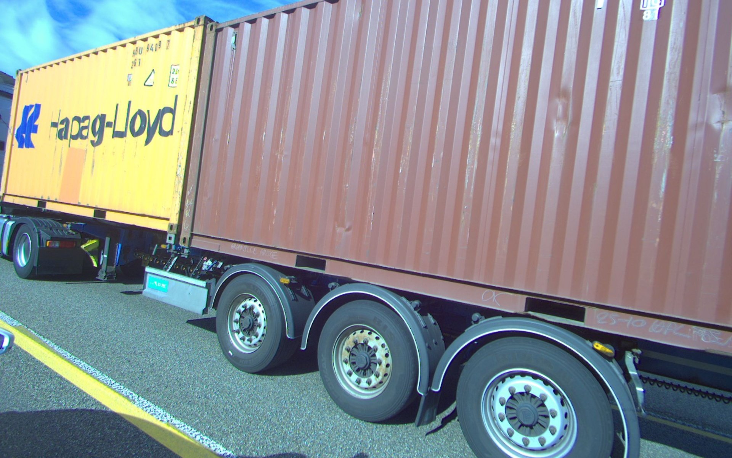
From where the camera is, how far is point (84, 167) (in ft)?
19.4

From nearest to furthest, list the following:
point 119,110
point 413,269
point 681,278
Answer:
1. point 681,278
2. point 413,269
3. point 119,110

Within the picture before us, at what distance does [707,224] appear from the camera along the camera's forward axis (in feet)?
6.92

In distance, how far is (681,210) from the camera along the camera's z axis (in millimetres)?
2150

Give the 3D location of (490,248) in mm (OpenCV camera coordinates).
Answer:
(883, 61, 2714)

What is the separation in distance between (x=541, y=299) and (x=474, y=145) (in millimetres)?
1184

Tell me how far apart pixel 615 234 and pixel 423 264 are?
4.18ft

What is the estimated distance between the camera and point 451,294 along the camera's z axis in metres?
2.83

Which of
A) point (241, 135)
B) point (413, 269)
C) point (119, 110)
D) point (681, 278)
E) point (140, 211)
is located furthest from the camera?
point (119, 110)

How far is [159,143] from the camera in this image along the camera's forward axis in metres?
4.88

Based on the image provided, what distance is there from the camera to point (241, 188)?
4.03 metres

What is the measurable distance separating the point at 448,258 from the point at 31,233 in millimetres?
7527

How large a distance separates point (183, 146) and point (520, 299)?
165 inches

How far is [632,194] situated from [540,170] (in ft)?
1.79

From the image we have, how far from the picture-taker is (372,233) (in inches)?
125

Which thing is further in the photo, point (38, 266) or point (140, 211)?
point (38, 266)

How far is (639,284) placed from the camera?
2248 mm

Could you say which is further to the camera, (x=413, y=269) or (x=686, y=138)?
(x=413, y=269)

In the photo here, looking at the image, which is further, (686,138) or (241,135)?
(241,135)

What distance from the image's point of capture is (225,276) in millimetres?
5042

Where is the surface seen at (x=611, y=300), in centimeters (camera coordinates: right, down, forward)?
(149, 36, 230)

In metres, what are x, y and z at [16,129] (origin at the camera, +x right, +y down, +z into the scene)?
(-6.91, -2.07, 7.40)

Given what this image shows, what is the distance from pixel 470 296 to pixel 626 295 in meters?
0.94
